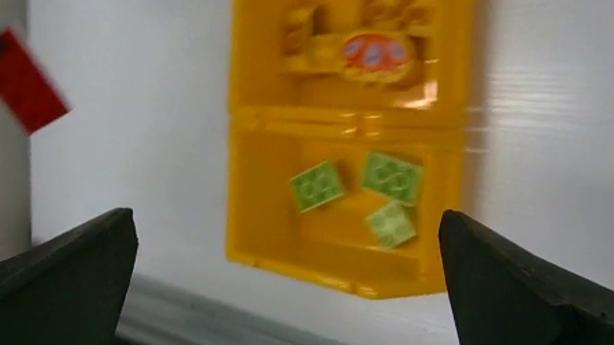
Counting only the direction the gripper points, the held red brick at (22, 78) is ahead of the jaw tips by 162mm.
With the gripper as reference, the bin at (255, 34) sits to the left.
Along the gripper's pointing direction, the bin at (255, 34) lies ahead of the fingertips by 277mm.
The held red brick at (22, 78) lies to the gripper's left.
